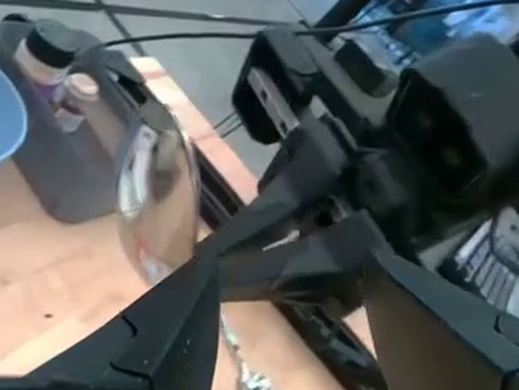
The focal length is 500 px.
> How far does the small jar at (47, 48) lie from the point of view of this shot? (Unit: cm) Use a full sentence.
Along the camera's viewing axis, the small jar at (47, 48) is 44.4 centimeters out.
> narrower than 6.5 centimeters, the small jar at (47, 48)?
yes
